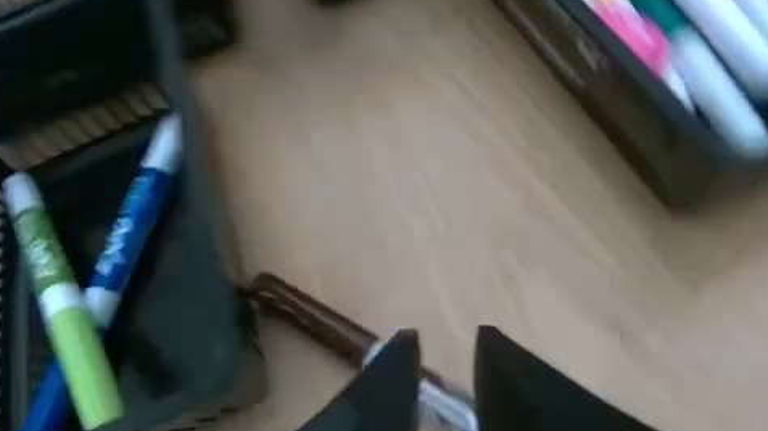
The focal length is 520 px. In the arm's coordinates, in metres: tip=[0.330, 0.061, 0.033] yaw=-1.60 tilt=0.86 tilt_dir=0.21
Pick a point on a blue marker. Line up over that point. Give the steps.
Blue marker: pixel (99, 288)
Where the gripper would land: (465, 387)
Error right in the picture ≈ -0.119 m
Error up in the picture ≈ 0.036 m
Picture right, in the arm's axes = (cos(yaw), sin(yaw)) = (cos(-1.60), sin(-1.60)) = (-0.029, -1.000)
Picture up, in the arm's axes = (-sin(yaw), cos(yaw)) = (1.000, -0.029)
Move = error right × picture right + error up × picture up = -0.119 × (-0.029, -1.000) + 0.036 × (1.000, -0.029) = (0.039, 0.118) m
New position = tip + move = (0.330, 0.061) + (0.039, 0.118) = (0.369, 0.179) m
Distance to move = √(0.039² + 0.118²) = 0.124 m
Lined up before moving (within 0.02 m)? 0.124 ≥ 0.02, so no
